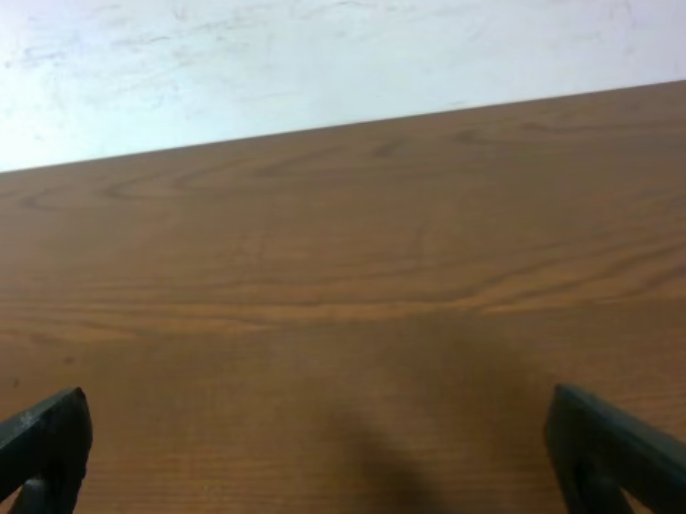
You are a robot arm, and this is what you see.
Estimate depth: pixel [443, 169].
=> Maybe 0.483 m.
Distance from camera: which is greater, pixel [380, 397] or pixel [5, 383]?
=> That's pixel [5, 383].
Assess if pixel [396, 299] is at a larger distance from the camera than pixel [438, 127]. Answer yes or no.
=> No
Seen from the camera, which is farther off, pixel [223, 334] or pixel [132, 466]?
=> Looks like pixel [223, 334].
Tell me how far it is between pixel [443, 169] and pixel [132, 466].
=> Roughly 0.381 m in a straight line.
